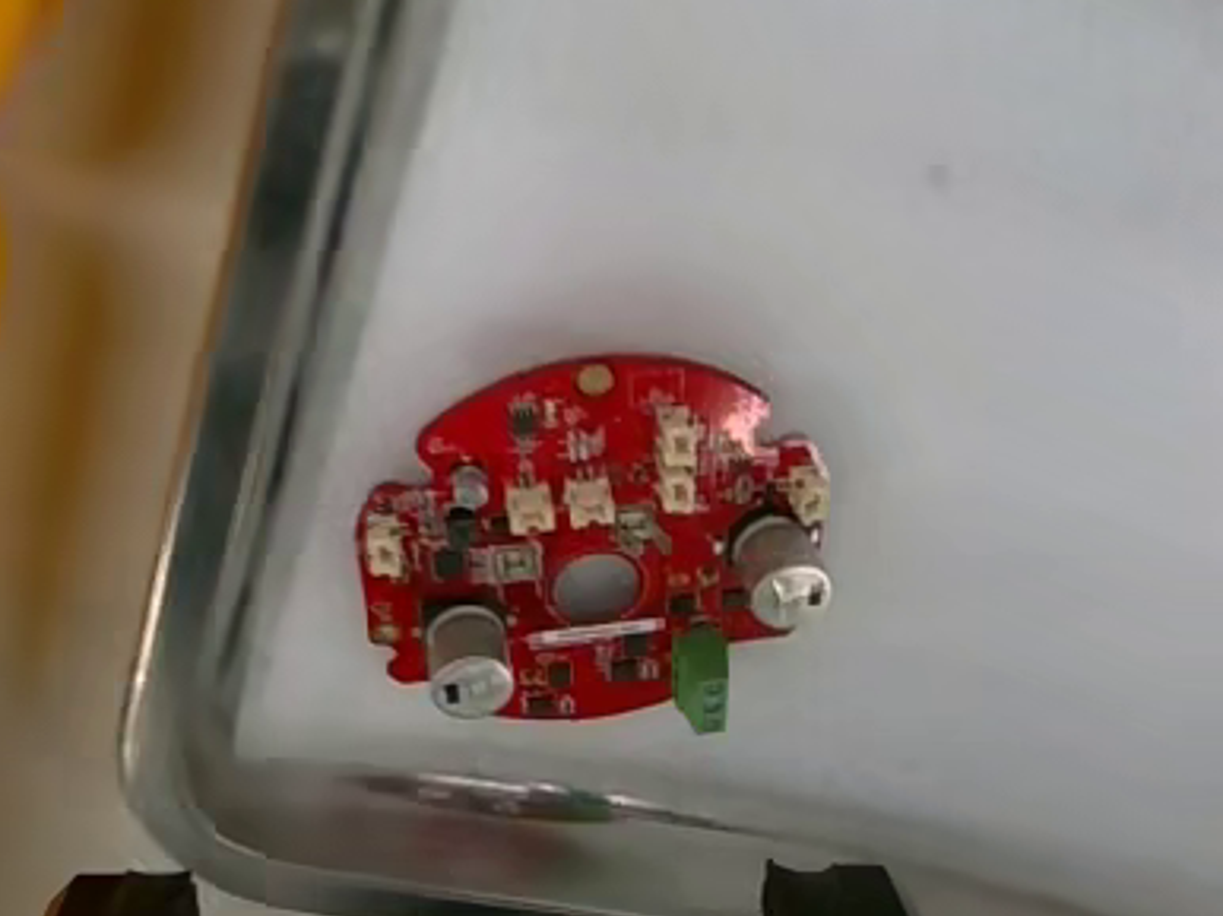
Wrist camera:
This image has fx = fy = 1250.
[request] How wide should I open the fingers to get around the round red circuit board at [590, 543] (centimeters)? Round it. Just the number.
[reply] 9
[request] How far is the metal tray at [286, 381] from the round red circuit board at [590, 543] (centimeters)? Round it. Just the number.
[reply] 7
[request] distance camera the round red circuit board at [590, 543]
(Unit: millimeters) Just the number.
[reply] 241
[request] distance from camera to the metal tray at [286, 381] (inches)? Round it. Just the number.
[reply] 9
